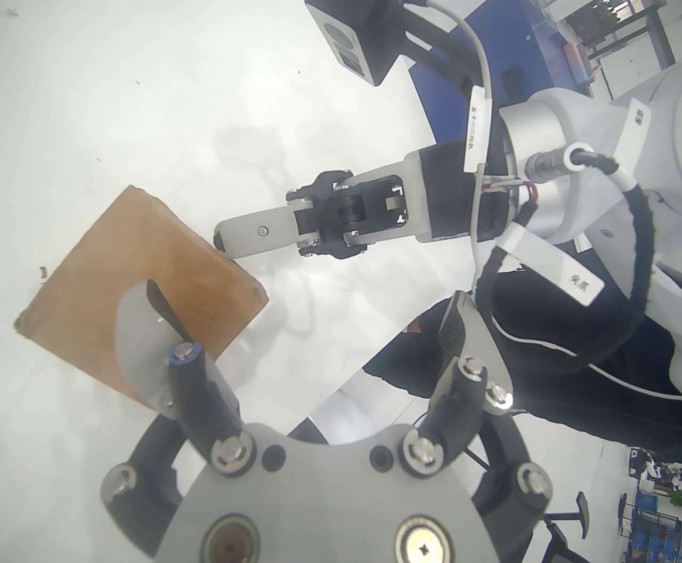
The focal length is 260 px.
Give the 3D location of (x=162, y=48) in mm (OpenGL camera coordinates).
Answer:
(-152, 208, -210)

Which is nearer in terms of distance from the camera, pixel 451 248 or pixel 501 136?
pixel 501 136

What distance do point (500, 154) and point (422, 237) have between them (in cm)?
5.7

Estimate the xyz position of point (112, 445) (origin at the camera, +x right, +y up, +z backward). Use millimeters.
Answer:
(-152, -115, -165)

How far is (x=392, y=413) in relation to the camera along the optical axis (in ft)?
3.93

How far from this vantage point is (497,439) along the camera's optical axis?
70 mm

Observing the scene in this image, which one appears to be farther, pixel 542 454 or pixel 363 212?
pixel 542 454

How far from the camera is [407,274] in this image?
0.35 meters

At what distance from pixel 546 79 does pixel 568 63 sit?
1.675 ft

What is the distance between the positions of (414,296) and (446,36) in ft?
0.94

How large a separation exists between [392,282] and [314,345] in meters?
0.14

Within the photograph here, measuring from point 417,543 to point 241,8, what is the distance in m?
0.42

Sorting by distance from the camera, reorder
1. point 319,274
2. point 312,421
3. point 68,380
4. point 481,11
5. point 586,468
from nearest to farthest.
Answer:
1. point 68,380
2. point 319,274
3. point 481,11
4. point 312,421
5. point 586,468

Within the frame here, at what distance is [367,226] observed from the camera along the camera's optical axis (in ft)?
0.44

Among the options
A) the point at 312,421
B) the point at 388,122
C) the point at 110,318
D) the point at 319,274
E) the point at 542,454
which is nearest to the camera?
the point at 110,318

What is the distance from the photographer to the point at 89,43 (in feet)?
0.59

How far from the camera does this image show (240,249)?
13.7cm

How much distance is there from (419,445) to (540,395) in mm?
612

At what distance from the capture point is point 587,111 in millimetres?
101

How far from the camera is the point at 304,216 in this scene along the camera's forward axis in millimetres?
129

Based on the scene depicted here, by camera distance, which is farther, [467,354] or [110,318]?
[110,318]

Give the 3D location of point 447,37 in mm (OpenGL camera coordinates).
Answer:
(54, 114, -112)

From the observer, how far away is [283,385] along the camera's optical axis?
24.0cm
